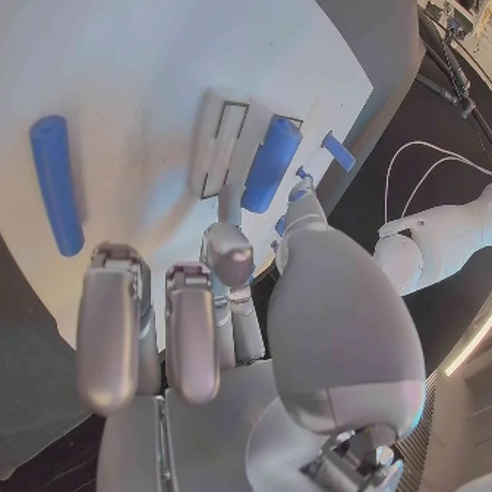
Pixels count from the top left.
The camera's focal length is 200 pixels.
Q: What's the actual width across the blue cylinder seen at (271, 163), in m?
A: The breadth of the blue cylinder seen at (271, 163) is about 0.022 m.
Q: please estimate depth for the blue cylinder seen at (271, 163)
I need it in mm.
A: The blue cylinder seen at (271, 163) is at a depth of 131 mm.
